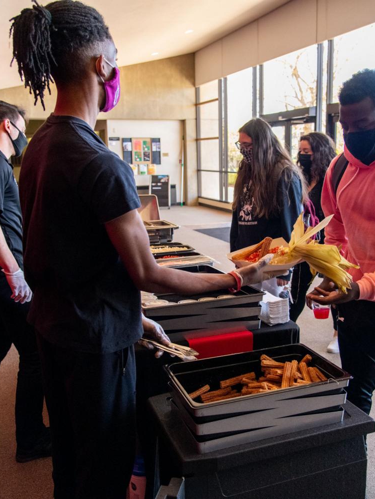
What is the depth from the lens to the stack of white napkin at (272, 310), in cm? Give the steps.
Edge pixels: (269, 292), (269, 325)
Physical size across the line of sight ≈ 13.9 cm
Size in pixels = 325 - 292 = 33 px
Focal length ≈ 460 px
Distance = focal length · physical size / size in pixels = 460 · 13.9 / 33 = 193.8 cm
